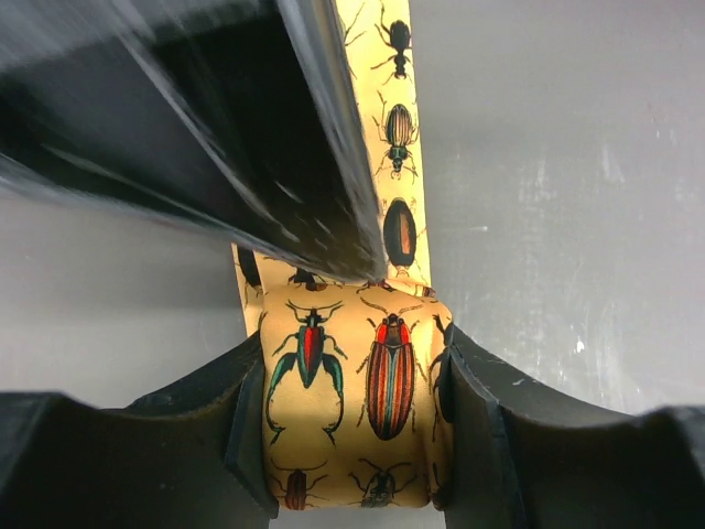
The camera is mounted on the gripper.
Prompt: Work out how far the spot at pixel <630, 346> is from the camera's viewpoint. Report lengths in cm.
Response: The estimated depth of the spot at pixel <630, 346> from the camera is 14.7 centimeters.

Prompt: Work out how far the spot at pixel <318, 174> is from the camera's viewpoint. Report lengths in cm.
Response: The estimated depth of the spot at pixel <318, 174> from the camera is 8.6 centimeters.

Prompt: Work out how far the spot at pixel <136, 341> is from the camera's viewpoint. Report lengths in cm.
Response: The estimated depth of the spot at pixel <136, 341> from the camera is 15.6 centimeters.

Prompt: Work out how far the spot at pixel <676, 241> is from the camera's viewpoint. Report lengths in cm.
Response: The estimated depth of the spot at pixel <676, 241> from the camera is 14.8 centimeters.

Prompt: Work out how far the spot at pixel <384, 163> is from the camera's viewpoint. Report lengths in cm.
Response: The estimated depth of the spot at pixel <384, 163> from the camera is 13.5 centimeters.

